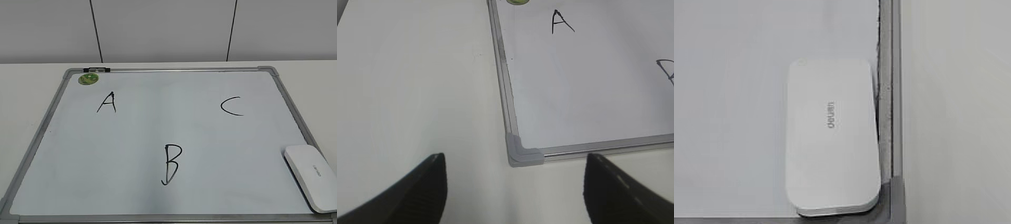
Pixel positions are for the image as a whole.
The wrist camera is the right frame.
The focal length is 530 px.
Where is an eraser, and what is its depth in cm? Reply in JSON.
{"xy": [831, 135], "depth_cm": 37.7}
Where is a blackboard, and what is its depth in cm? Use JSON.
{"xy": [890, 17], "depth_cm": 46.1}
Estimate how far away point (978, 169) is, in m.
0.382
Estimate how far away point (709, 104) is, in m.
0.403
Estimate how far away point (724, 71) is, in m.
0.423
